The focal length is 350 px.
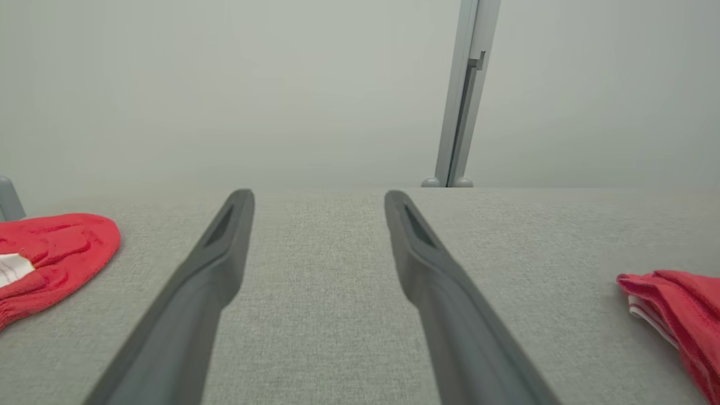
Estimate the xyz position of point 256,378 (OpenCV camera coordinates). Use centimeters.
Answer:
(-6.2, 10.5, 20.6)

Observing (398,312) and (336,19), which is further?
(336,19)

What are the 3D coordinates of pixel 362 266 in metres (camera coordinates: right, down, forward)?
(0.002, 0.054, 0.296)

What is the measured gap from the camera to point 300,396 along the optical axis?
0.199 m

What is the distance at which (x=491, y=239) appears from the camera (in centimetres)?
33.9

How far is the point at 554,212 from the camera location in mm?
396

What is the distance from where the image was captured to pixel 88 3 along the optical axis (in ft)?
1.716

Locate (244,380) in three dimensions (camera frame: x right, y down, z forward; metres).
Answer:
(-0.068, 0.106, 0.204)

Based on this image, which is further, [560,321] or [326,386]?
[560,321]

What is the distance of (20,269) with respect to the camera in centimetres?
23.2

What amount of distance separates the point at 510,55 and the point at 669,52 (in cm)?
31.1

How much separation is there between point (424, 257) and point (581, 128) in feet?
2.605

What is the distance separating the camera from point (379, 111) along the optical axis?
0.670 m

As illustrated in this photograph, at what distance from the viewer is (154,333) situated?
0.060 metres

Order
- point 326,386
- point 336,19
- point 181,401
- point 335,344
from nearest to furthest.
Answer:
point 181,401 → point 326,386 → point 335,344 → point 336,19

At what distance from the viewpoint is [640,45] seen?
0.642m

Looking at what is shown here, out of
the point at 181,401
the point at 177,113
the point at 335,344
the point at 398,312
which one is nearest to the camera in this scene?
the point at 181,401

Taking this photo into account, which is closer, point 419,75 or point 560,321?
point 560,321

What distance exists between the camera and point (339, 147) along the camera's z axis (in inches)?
27.63

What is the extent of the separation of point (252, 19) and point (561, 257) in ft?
1.894

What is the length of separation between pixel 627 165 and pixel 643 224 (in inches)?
19.53

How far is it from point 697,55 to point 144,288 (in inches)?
38.57

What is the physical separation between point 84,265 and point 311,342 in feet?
0.678
